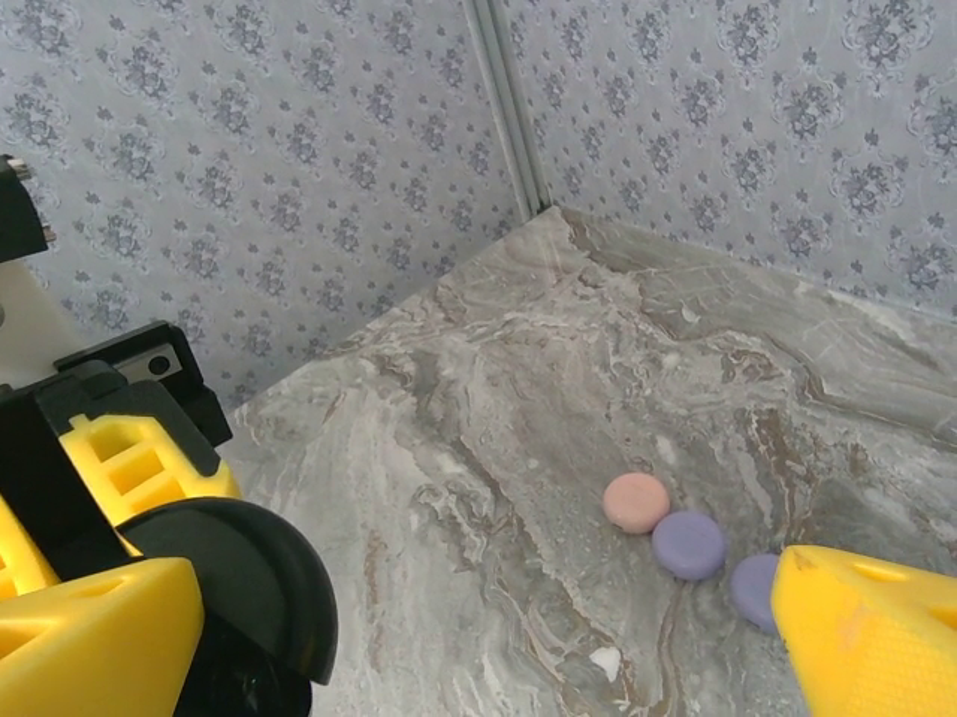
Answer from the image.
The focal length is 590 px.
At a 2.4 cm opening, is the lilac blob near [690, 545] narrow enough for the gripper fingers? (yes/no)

no

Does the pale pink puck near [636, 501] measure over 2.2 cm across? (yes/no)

yes

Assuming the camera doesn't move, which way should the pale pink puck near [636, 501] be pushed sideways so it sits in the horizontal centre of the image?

left

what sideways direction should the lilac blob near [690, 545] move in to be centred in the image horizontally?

left

